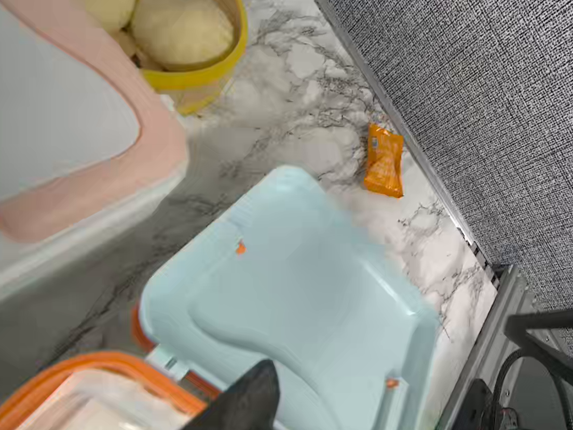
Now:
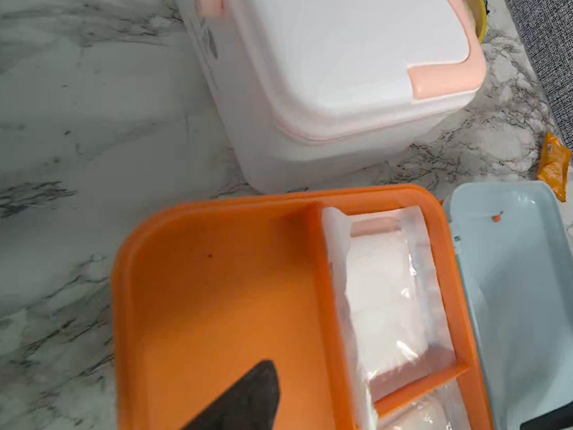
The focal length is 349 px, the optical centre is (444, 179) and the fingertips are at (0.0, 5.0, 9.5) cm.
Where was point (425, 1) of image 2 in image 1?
[33, 80]
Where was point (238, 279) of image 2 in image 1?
out of view
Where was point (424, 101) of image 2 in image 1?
[48, 239]
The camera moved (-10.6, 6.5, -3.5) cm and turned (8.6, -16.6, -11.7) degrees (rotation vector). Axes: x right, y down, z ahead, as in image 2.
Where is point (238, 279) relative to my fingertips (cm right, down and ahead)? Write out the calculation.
In image 1: out of view, so can't triangulate
Estimated depth ≈ 16.4 cm
Right of the camera ≈ -9.8 cm
Down from the camera ≈ 4.4 cm
From the fingertips = (right, down, depth) - fingertips = (-9.8, 4.4, 16.4) - (0.0, 5.0, 9.5) = (-9.8, -0.6, 6.9) cm
Would the fingertips close on that exact spot? no
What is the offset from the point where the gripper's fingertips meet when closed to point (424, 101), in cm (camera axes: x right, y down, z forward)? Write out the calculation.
In image 1: (48, 239)
Lens distortion: small
Corrected for the turn = (48, 239) rotated by (-8.6, 16.6, 11.7) degrees = (214, 218)
Disparity in x = 214 - 424 = -210 px
Pixels from centre = 214 - 444 = -230 px
Depth = (focal length · move right - pixels from centre · move ahead) / disparity = (349 · (-10.6) - (-230) · (-3.5)) / (-210) = (-3699.4 - 805) / (-210) = -4504.4 / (-210) = 21.4 cm
Right of the camera ≈ -1.2 cm
Down from the camera ≈ -4.5 cm
From the fingertips = (right, down, depth) - fingertips = (-1.2, -4.5, 21.4) - (0.0, 5.0, 9.5) = (-1.2, -9.5, 11.9) cm
Would the fingertips close on that exact spot? no
